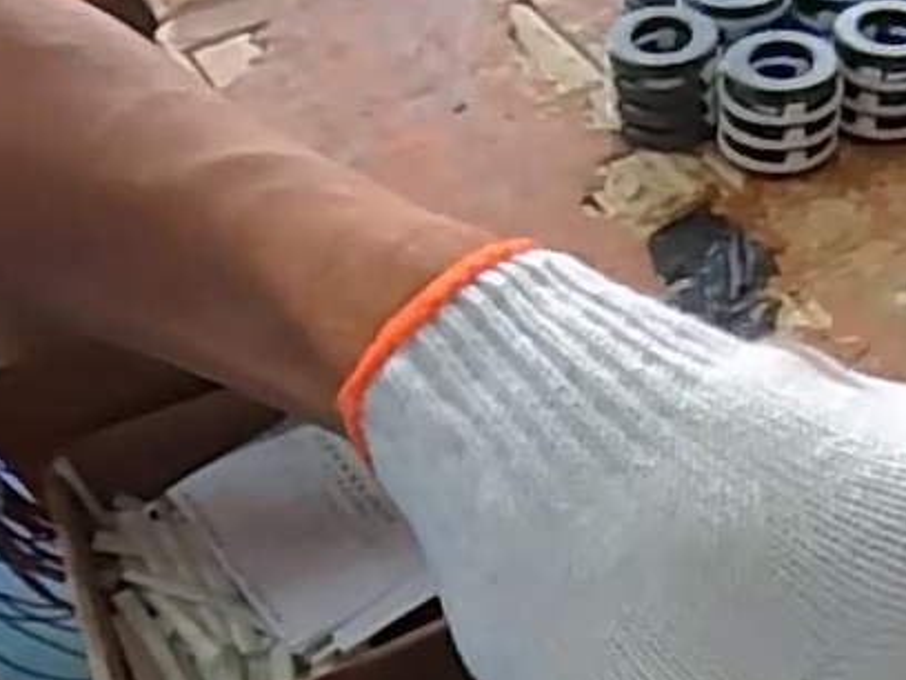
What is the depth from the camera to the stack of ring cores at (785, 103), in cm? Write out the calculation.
Edges: (776, 27), (776, 179)
Real size across the line of sight ~ 6.3 cm
Size in pixels = 179 - 27 = 152 px
Focal length ~ 1350 px
Distance from the camera = focal length * real size / size in pixels = 1350 * 6.3 / 152 = 56.0 cm
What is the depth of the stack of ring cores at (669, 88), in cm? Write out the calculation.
Edges: (662, 6), (662, 152)
Real size across the line of sight ~ 6.2 cm
Size in pixels = 152 - 6 = 146 px
Distance from the camera = focal length * real size / size in pixels = 1350 * 6.2 / 146 = 57.3 cm
